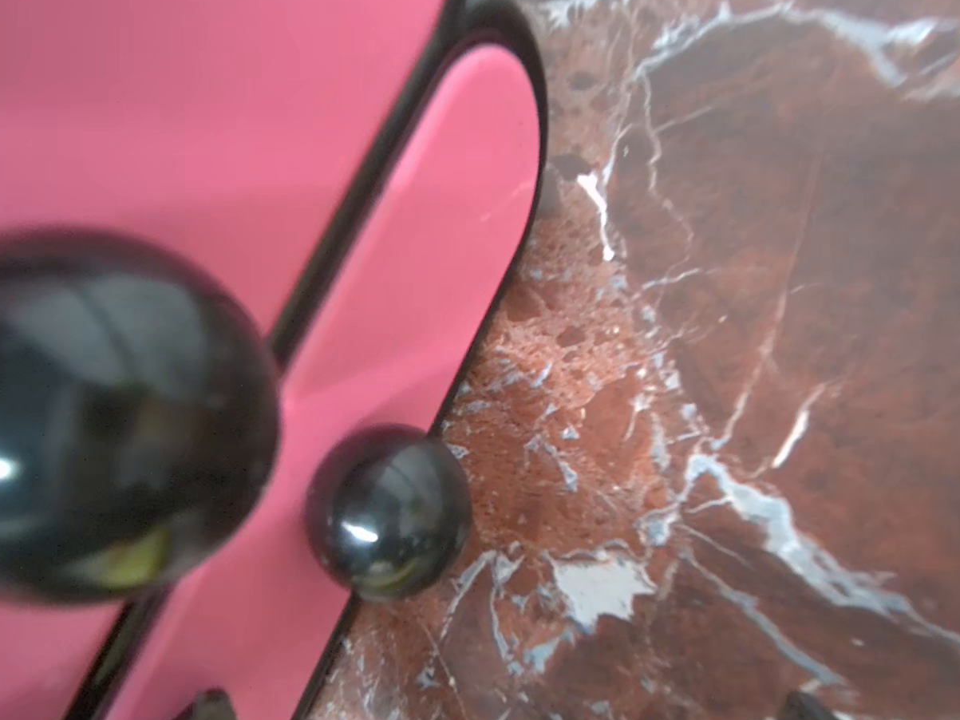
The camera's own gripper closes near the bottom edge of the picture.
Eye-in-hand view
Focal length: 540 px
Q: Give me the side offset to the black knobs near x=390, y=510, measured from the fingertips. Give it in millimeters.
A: left 20
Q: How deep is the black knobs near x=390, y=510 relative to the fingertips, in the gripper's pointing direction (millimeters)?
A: 13
